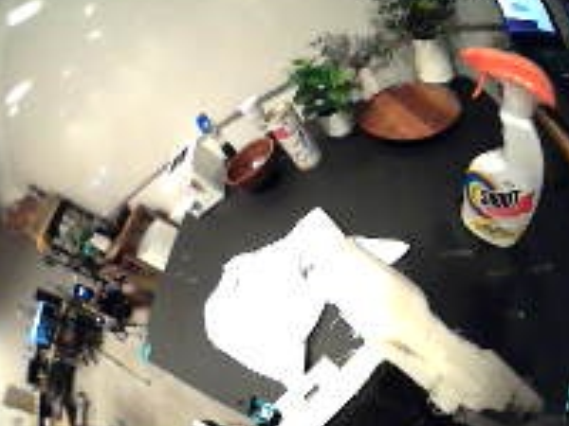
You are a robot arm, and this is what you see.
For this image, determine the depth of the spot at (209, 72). 72.1 cm
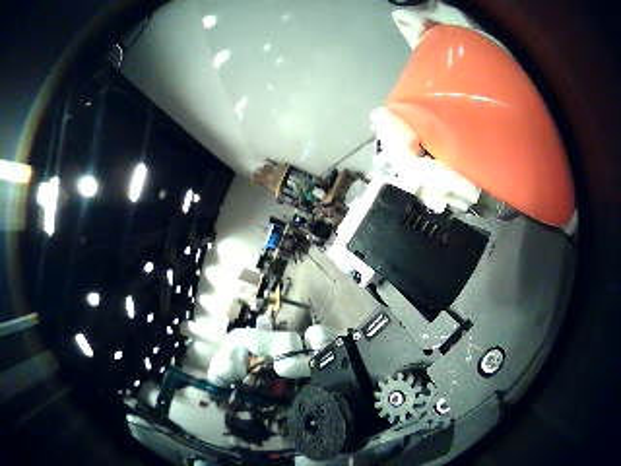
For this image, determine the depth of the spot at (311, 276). 328.0 cm
